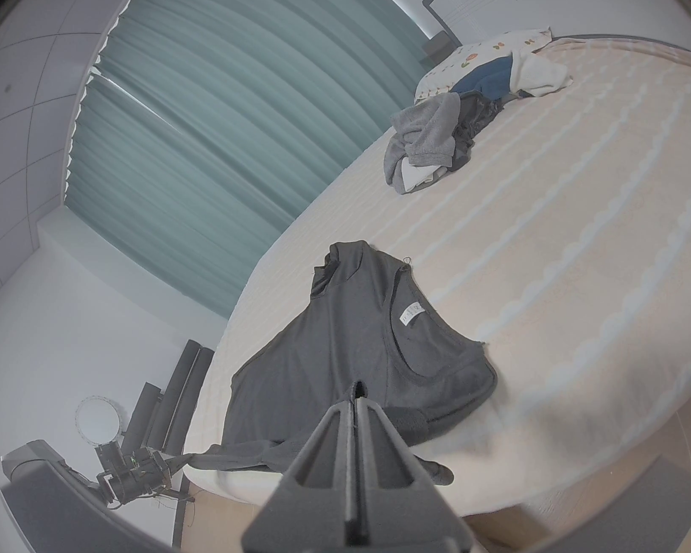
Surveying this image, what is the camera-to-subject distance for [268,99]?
120.4 centimetres

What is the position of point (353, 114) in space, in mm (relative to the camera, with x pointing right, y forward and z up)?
(49, 1319, 1111)

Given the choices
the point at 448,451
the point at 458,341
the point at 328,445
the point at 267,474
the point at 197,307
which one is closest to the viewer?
the point at 328,445

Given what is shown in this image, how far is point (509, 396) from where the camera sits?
135 millimetres

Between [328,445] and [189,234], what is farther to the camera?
[189,234]

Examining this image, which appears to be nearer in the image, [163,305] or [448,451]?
[448,451]

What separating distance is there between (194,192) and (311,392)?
6.451 ft

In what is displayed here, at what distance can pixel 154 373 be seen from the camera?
1.676 metres

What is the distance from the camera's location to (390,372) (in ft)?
0.750

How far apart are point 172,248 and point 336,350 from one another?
92.94 inches

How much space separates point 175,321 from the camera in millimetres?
2061

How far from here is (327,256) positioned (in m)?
0.551

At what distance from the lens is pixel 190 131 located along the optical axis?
4.157ft

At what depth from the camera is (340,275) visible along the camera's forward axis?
459 mm

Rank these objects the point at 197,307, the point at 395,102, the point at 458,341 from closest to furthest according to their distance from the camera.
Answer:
the point at 458,341
the point at 395,102
the point at 197,307

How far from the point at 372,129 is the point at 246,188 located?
1.046 m

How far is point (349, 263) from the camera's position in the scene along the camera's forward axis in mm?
452

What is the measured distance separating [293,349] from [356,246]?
24.8 centimetres

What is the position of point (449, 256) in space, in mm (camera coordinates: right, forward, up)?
(141, 280, 28)

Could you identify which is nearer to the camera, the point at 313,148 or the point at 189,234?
the point at 313,148

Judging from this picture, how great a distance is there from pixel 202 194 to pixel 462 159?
1.926m

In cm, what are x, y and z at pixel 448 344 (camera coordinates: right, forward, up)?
(10.5, 20.4, -6.8)

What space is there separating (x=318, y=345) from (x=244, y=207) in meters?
1.700
